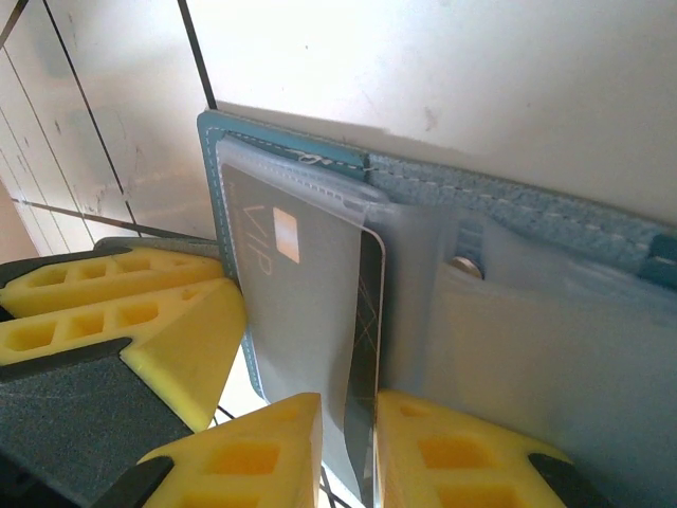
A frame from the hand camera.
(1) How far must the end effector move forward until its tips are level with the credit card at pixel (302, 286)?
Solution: Around 15 millimeters
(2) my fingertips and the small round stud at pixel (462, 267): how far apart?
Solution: Around 46 millimeters
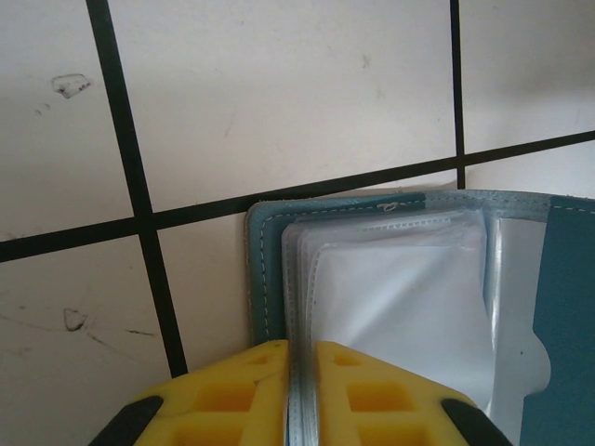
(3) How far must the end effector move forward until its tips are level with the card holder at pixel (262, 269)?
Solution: Around 10 millimeters
